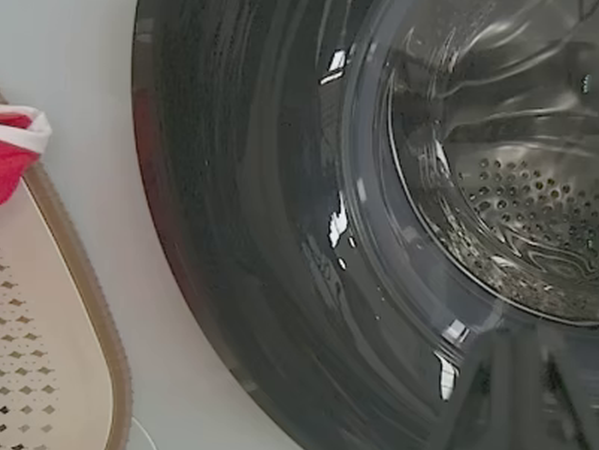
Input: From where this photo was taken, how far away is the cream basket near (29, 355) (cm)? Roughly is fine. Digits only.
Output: 51
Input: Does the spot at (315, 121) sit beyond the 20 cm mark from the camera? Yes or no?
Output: Yes
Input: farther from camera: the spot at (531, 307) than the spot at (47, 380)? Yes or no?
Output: No
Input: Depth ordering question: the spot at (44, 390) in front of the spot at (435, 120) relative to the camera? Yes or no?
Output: No
